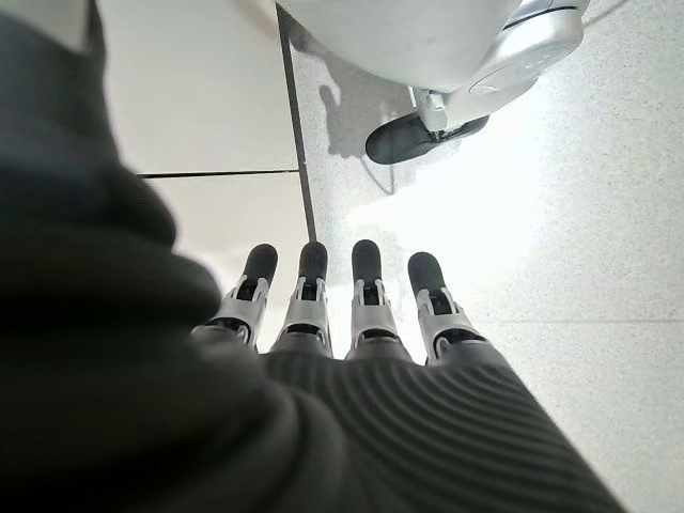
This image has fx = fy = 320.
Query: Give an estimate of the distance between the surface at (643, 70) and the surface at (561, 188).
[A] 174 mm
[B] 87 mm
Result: A
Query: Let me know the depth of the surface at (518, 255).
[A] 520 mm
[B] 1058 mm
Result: A
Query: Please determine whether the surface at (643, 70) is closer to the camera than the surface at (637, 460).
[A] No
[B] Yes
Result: B
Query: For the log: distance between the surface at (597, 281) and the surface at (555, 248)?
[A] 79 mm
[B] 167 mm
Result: A
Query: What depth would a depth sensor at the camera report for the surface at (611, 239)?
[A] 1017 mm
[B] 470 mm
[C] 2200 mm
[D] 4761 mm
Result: B
